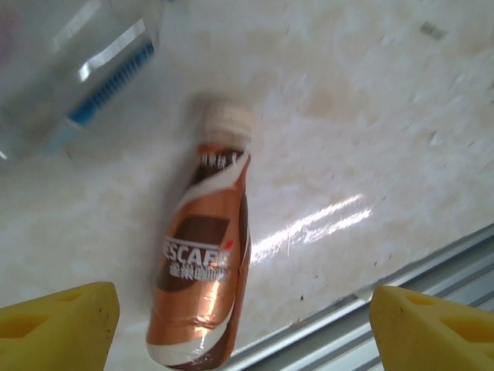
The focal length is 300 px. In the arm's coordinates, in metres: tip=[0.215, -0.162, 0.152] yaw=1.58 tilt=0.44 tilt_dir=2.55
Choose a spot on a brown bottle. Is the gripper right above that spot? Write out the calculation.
Brown bottle: pixel (204, 270)
Where the gripper would land: (205, 232)
Error right in the image ≈ -0.001 m
Error up in the image ≈ -0.022 m
Image right, in the arm's axes = (cos(yaw), sin(yaw)) = (cos(1.58), sin(1.58)) = (-0.009, 1.000)
Image up, in the arm's axes = (-sin(yaw), cos(yaw)) = (-1.000, -0.009)
Move = error right × image right + error up × image up = -0.001 × (-0.009, 1.000) + (-0.022) × (-1.000, -0.009) = (0.022, -0.001) m
Target = tip + move = (0.215, -0.162) + (0.022, -0.001) = (0.237, -0.163) m
Length of the move = √(0.022² + (-0.001)²) = 0.022 m
Lined up (within 0.02 m)? 0.022 ≥ 0.02, so no
